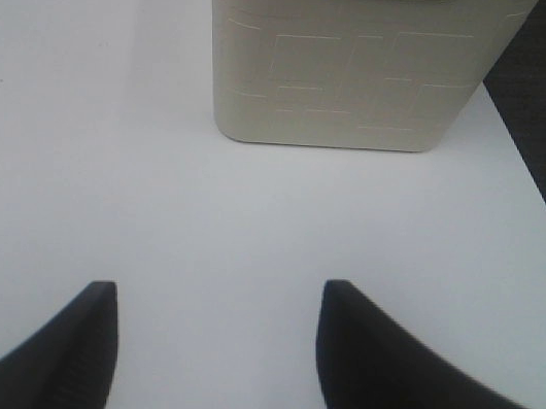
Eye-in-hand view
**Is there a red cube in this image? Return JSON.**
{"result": false}

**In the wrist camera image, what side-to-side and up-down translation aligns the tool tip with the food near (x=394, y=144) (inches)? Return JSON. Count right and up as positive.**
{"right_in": null, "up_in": null}

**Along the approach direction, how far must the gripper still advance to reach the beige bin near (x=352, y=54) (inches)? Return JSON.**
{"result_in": 10.5}

